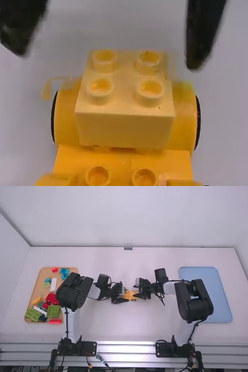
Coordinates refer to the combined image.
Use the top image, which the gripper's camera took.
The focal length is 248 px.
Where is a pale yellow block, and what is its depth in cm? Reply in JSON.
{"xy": [125, 124], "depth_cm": 8.4}
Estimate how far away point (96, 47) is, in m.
0.165
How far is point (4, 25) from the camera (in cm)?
7.4
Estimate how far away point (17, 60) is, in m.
0.156
